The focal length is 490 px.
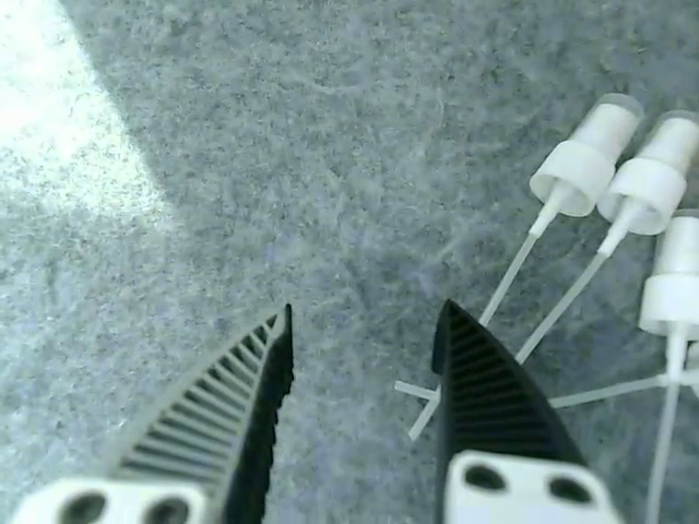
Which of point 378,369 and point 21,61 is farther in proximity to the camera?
point 21,61

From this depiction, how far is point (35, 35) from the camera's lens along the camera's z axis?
19.8cm

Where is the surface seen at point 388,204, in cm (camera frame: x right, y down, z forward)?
(1.4, -2.2, 18.1)

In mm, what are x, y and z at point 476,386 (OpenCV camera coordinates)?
(25, 24, 95)

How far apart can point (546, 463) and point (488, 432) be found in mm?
10

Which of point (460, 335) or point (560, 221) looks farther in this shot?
point (560, 221)

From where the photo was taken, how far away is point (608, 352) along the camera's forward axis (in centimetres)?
17.1

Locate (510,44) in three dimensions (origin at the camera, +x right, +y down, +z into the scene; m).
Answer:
(0.063, -0.087, 0.195)

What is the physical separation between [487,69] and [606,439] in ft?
0.464

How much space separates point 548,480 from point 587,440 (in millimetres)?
110

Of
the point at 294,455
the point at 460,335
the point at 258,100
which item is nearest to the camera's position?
the point at 460,335

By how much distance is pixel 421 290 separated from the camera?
0.175 meters

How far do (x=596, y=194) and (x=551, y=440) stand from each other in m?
0.114

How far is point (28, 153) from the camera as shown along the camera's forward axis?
7.38 inches

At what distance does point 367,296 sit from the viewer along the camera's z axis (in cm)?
17.5

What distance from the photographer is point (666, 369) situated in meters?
0.167

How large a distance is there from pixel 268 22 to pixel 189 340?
12.8cm

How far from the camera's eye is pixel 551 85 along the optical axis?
0.191m

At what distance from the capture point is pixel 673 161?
0.168 metres

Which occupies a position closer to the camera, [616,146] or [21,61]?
[616,146]

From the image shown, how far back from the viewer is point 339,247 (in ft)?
0.585

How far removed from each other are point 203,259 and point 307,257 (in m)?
0.037

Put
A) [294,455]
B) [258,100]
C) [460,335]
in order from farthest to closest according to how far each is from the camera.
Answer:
[258,100] → [294,455] → [460,335]
